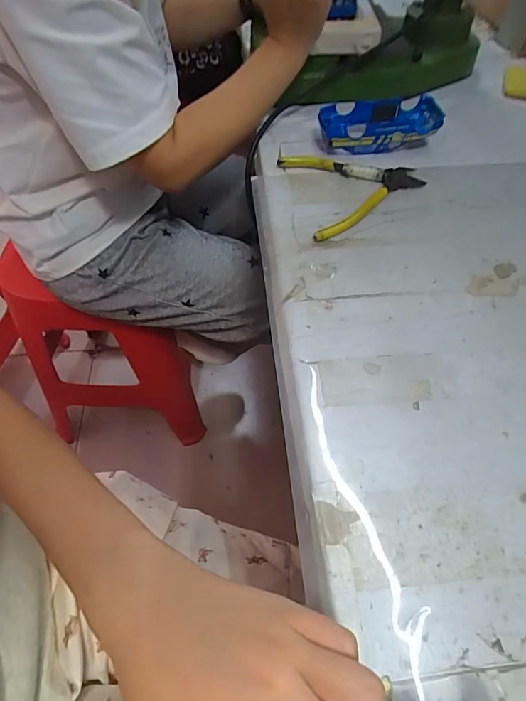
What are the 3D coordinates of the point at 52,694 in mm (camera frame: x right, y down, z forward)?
(-163, 265, 326)

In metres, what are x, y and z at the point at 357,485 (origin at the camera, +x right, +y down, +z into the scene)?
(0.060, 0.085, 0.265)

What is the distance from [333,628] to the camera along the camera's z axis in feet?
0.598

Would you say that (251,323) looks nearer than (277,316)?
No

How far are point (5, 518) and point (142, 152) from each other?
0.378 m

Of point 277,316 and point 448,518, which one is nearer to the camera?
point 448,518

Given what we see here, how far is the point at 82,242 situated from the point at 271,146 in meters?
0.293

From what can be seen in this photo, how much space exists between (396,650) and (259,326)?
19.59 inches

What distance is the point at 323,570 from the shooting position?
0.782 ft

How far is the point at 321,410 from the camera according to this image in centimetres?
29.5

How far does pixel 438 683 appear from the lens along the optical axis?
8.11 inches

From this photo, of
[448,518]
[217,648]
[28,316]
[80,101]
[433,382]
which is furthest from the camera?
[28,316]

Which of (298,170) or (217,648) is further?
(298,170)

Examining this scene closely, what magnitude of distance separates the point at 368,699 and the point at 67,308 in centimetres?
69.6

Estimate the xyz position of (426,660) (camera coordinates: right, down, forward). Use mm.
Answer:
(82, 155, 211)

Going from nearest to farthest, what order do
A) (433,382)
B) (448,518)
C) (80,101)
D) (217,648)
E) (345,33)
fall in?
(217,648), (448,518), (433,382), (80,101), (345,33)

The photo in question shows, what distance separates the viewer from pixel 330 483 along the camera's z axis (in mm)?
265

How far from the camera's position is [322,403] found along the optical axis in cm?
29.8

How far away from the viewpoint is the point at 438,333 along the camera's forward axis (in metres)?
0.335

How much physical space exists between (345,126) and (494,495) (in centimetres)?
43.2

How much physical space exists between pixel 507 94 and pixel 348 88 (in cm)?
23.1

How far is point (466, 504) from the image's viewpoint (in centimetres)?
25.6

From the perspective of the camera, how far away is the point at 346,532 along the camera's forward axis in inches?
9.74
